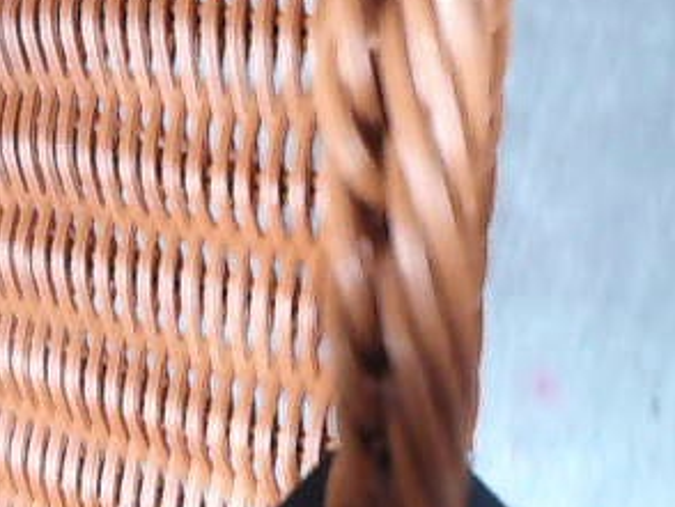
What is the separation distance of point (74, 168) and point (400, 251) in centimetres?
13.5

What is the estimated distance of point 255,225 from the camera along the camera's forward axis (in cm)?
18.4

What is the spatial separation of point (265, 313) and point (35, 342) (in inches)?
2.63

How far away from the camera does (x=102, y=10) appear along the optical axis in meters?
0.20

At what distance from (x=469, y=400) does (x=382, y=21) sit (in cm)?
3.6

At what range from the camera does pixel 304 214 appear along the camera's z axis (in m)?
0.18

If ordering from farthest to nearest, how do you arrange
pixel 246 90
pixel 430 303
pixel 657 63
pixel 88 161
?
pixel 657 63
pixel 88 161
pixel 246 90
pixel 430 303

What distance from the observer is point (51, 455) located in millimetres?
224

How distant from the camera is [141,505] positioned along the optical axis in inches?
8.13

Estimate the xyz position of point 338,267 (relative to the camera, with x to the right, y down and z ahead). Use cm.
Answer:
(0.0, 0.1, 9.6)

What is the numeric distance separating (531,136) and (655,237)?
55 millimetres

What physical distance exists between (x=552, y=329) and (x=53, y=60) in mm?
197

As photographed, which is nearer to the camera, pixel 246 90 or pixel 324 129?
pixel 324 129

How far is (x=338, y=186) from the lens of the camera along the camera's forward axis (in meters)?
0.10

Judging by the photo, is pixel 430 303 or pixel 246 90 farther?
pixel 246 90

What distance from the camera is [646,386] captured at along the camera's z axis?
0.34 meters

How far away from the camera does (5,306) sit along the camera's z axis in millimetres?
232

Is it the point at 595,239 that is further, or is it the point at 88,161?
the point at 595,239

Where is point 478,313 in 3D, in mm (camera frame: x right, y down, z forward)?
(13, 6, 96)

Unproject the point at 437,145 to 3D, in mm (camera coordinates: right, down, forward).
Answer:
(9, -9, 90)

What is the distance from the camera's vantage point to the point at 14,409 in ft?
0.76

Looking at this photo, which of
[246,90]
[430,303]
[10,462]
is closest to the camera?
[430,303]
